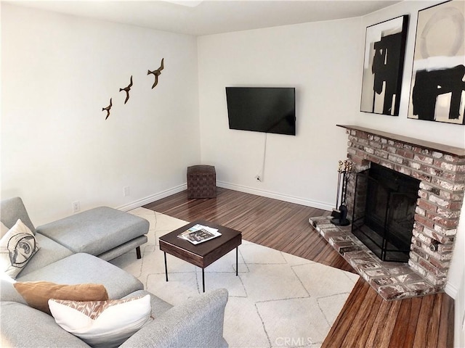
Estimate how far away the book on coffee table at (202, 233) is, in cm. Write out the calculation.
Endpoints: (177, 237), (221, 234)
Real size ≈ 38.5 cm
Size in pixels = √((221 - 177)² + (237 - 234)²) = 44 px
Focal length ≈ 320 px
Depth = focal length × real size / size in pixels = 320 × 38.5 / 44 = 280.0 cm
